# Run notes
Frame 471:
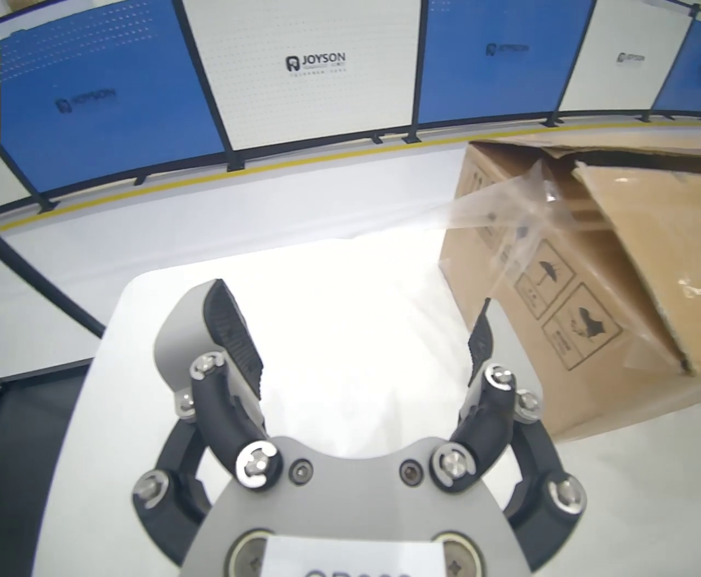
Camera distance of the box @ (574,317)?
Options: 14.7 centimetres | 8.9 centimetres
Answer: 14.7 centimetres
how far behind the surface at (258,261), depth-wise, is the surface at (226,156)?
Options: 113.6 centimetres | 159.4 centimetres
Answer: 159.4 centimetres
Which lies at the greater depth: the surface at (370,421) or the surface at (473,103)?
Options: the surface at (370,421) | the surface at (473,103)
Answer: the surface at (473,103)
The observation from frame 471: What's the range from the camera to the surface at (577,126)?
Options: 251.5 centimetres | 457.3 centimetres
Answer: 251.5 centimetres
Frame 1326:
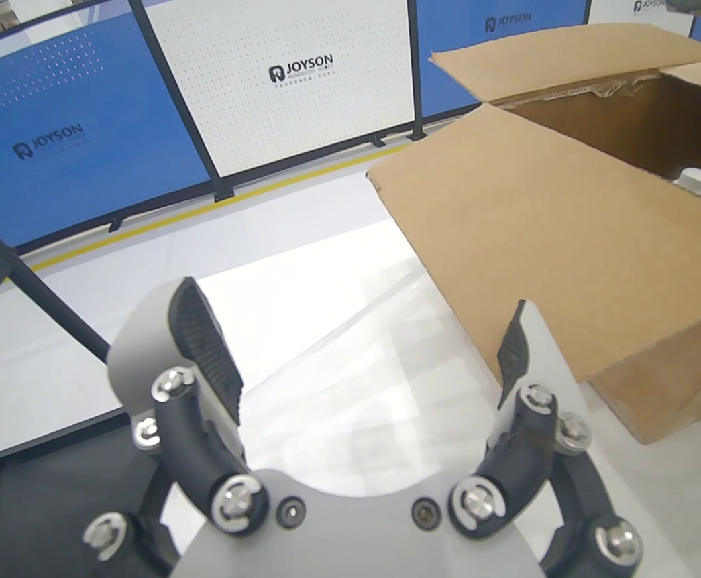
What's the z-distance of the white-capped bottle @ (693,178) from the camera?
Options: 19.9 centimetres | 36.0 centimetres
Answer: 19.9 centimetres
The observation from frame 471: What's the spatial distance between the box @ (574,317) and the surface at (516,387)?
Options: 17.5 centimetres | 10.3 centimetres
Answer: 10.3 centimetres
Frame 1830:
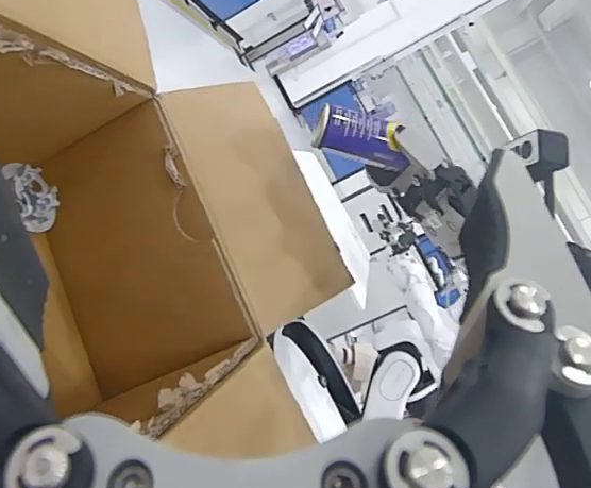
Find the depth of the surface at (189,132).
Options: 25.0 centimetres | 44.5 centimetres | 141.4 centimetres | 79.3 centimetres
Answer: 44.5 centimetres
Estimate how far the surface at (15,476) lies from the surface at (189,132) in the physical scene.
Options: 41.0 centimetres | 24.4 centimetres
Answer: 41.0 centimetres
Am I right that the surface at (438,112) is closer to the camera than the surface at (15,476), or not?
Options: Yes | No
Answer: No
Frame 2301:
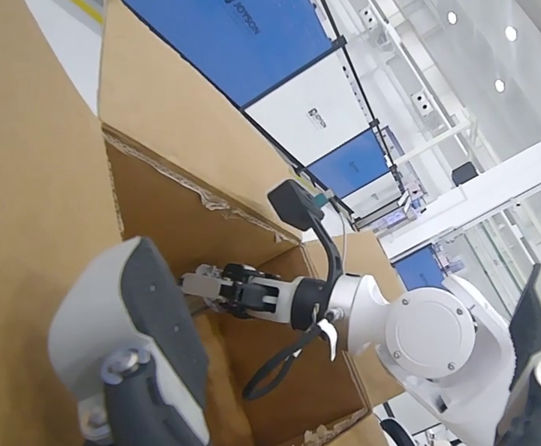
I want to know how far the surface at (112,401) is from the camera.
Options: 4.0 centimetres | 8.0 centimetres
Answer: 8.0 centimetres
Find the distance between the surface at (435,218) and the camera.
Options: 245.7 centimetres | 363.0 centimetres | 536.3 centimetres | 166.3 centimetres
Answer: 536.3 centimetres
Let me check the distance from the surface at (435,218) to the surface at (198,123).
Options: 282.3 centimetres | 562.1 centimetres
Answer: 562.1 centimetres
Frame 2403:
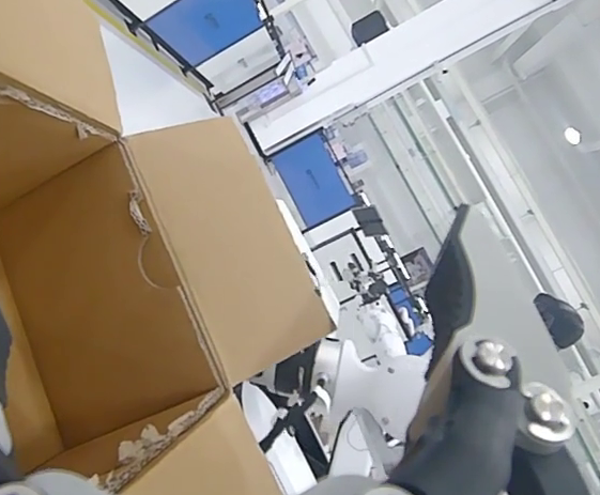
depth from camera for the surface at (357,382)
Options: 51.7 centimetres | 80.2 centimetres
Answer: 51.7 centimetres
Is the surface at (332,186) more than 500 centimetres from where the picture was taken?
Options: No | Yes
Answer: Yes
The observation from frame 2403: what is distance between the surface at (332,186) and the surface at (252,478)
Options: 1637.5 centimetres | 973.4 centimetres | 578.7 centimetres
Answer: 578.7 centimetres
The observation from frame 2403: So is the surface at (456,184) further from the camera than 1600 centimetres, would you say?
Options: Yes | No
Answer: No
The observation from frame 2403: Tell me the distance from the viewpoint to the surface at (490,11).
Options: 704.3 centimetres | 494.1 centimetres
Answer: 494.1 centimetres
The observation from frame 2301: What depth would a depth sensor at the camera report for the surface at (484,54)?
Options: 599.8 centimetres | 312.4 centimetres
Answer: 599.8 centimetres
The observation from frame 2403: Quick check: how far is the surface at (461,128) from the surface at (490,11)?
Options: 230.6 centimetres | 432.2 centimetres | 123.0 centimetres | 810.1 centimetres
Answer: 230.6 centimetres
